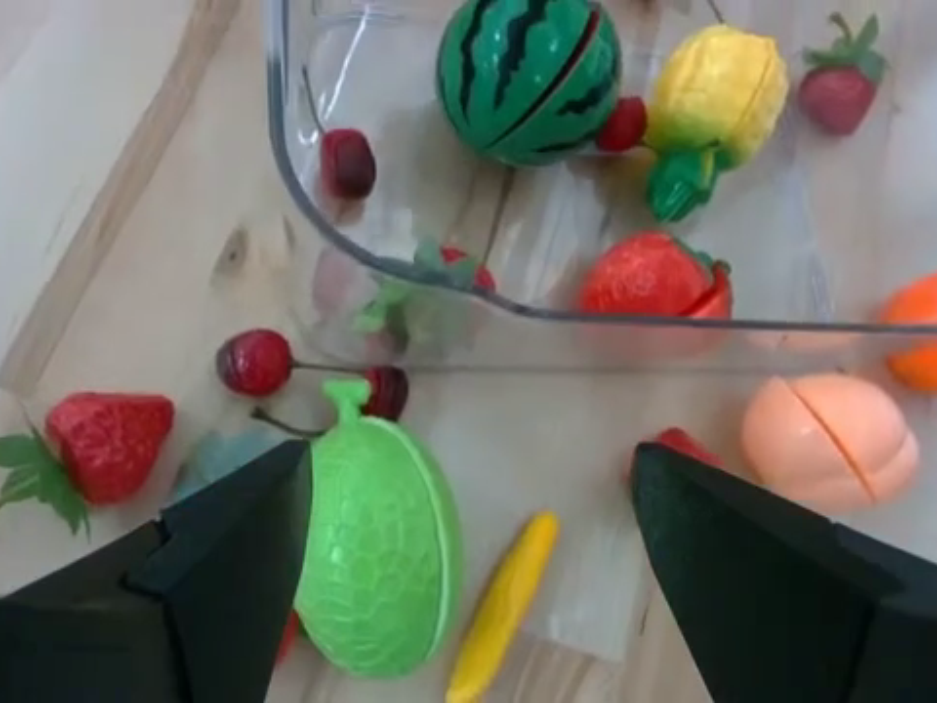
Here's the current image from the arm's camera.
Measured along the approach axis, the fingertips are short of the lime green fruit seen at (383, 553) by 1.5 in.
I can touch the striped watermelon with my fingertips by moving 0.9 in right, 3.1 in up and 4.6 in forward.
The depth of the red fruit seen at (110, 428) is 6.6 in.
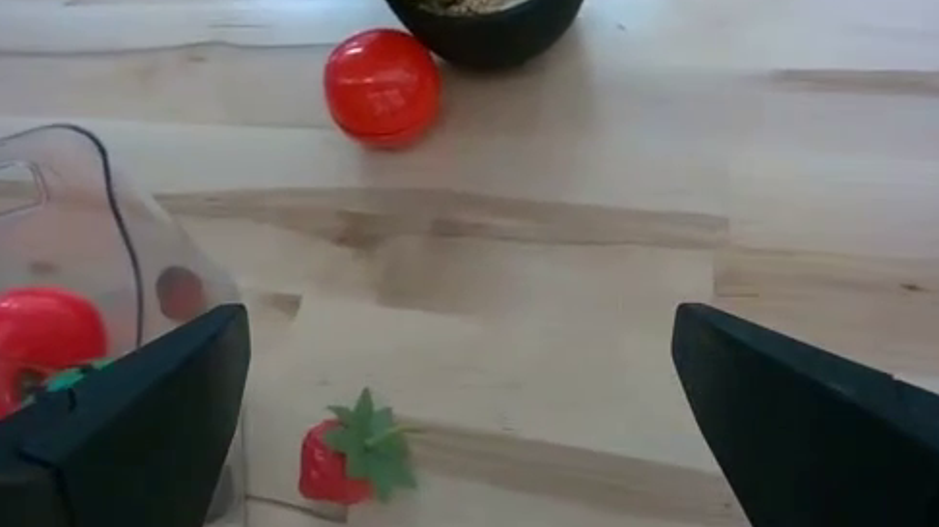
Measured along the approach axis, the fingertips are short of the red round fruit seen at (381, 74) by 7.5 in.
